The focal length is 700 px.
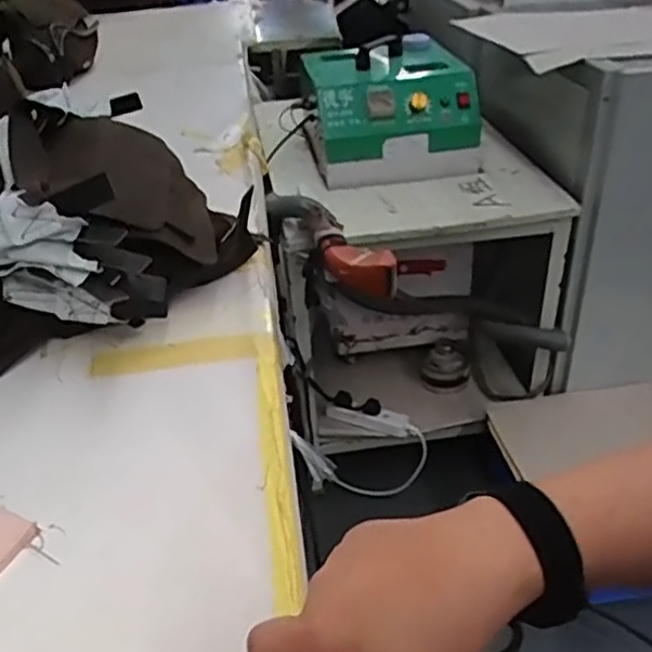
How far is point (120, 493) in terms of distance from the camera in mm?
530

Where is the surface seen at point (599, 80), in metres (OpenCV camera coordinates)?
(0.455, -0.408, 1.161)

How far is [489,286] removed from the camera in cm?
153.5

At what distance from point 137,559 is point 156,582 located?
26 mm

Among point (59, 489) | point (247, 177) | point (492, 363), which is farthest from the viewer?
point (492, 363)

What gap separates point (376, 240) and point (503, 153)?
41.8 cm

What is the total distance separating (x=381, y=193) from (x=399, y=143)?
99 millimetres

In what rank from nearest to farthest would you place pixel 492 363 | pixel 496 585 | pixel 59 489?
pixel 496 585, pixel 59 489, pixel 492 363

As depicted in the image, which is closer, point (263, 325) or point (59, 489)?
point (59, 489)

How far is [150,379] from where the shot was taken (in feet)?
2.092

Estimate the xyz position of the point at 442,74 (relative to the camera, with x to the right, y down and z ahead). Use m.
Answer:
(0.218, -0.472, 1.307)

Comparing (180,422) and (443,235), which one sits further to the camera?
(443,235)

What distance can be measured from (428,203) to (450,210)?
50 millimetres

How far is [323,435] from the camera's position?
1389mm

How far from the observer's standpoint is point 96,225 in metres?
0.624

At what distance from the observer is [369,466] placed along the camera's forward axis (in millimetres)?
1429

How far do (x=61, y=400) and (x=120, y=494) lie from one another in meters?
0.132

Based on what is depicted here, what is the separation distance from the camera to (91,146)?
27.67 inches

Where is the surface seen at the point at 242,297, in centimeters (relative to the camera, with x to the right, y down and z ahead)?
(-9.0, -3.1, 74.4)

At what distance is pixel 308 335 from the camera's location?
1.230 m

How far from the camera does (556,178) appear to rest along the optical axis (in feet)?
4.319

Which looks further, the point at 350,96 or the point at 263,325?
the point at 350,96

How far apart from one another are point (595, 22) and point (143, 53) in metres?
1.015
